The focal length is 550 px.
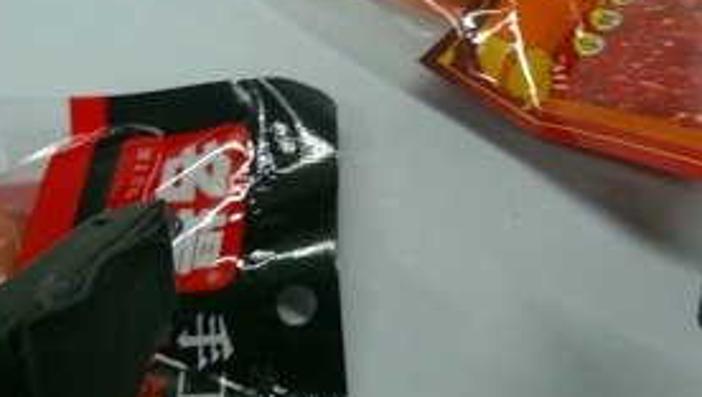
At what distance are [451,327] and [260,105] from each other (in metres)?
0.07

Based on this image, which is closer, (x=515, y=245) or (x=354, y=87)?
(x=515, y=245)

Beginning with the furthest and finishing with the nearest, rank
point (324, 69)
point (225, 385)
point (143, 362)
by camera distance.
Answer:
point (324, 69) > point (225, 385) > point (143, 362)

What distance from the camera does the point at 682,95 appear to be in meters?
0.12

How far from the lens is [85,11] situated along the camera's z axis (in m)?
0.18

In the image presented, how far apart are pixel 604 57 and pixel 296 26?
8.9 centimetres

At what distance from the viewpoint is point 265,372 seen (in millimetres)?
113

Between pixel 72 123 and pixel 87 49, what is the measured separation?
0.129 feet

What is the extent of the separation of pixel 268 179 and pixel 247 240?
0.02m

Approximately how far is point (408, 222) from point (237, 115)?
0.05 m

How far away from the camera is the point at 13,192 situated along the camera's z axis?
132 millimetres

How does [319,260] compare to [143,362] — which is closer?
[143,362]

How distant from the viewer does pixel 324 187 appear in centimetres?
13.0

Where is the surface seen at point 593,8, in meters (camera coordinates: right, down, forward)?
(0.068, -0.053, 0.150)

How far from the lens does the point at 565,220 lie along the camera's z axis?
132mm

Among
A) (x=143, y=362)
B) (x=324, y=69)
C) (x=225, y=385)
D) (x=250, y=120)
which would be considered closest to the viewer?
(x=143, y=362)

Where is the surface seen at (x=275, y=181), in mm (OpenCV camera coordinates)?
(-17, -4, 131)

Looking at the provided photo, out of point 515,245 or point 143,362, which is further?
point 515,245

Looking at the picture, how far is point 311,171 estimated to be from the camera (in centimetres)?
13.2

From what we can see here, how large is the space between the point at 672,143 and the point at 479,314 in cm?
5.7

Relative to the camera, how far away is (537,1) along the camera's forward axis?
0.481ft

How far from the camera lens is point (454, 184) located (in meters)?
0.14

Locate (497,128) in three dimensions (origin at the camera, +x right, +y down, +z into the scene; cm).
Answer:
(3.9, -1.9, 14.5)
